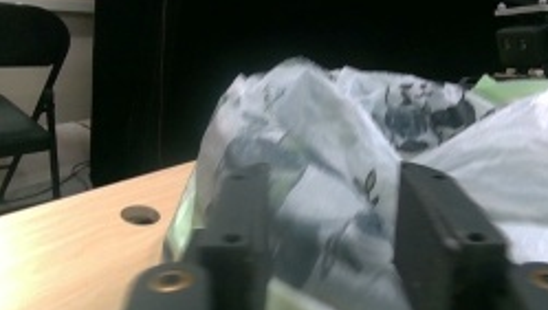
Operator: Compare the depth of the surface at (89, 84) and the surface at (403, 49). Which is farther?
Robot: surface at (89, 84)
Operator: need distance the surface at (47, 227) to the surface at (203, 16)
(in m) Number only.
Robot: 1.24
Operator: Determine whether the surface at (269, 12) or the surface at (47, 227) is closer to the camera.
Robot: surface at (47, 227)
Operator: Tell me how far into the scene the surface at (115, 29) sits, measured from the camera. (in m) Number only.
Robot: 1.50
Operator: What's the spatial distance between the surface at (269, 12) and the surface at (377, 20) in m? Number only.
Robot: 0.37
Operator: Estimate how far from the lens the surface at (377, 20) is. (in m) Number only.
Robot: 1.31
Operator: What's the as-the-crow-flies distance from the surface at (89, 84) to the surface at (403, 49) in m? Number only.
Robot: 1.18
